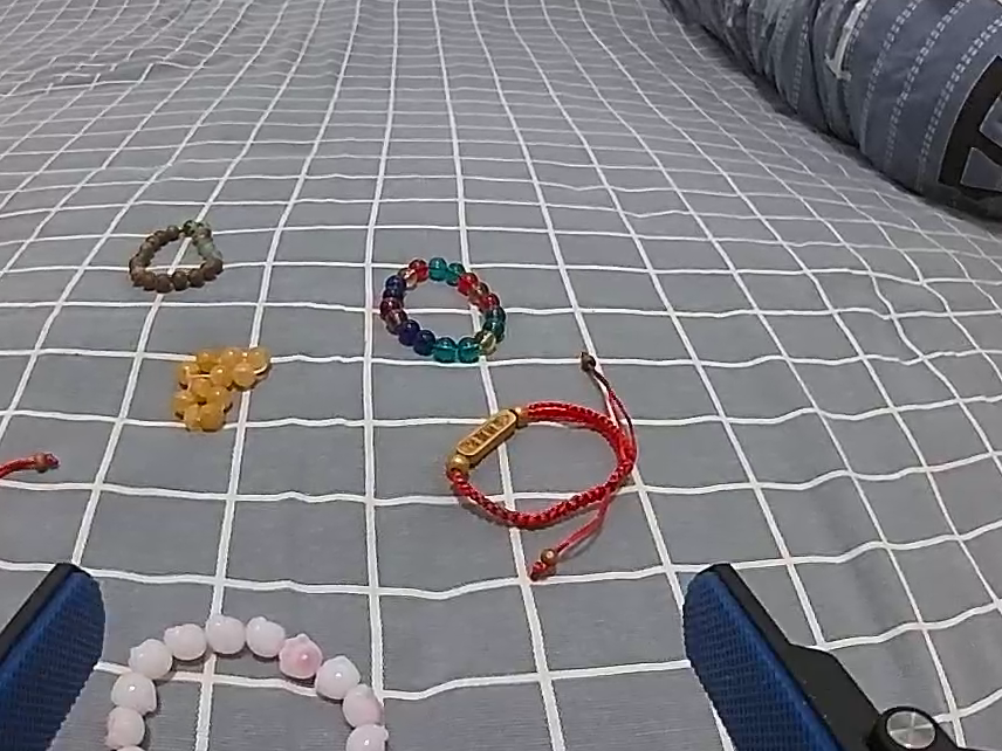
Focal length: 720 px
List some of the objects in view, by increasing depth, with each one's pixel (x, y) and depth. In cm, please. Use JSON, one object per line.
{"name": "red braided bracelet", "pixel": [616, 426], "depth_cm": 27.2}
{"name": "multicolored bead bracelet", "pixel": [467, 350], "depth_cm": 31.0}

